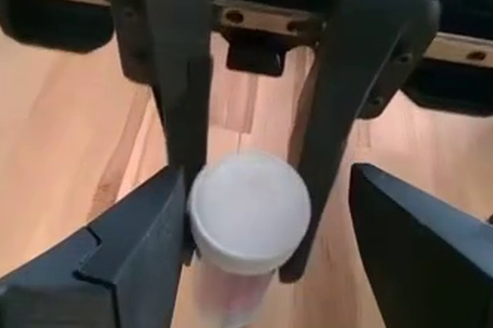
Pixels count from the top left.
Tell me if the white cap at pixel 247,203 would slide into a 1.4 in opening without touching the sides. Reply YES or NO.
YES
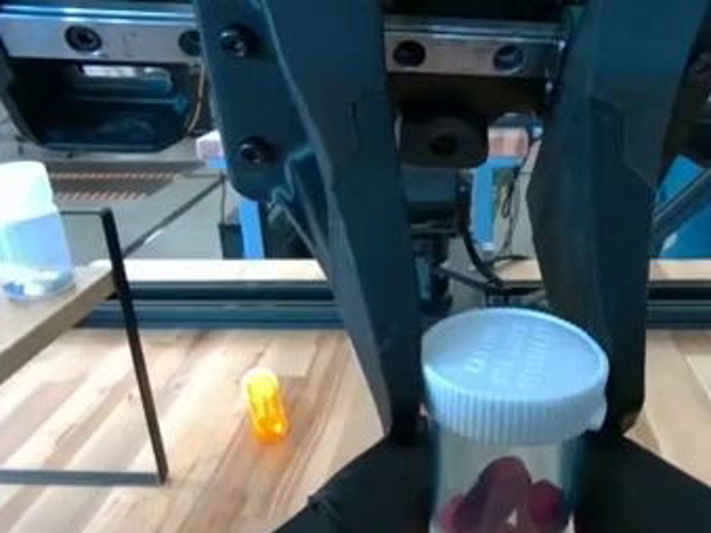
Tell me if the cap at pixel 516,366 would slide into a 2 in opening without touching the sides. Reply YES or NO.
YES
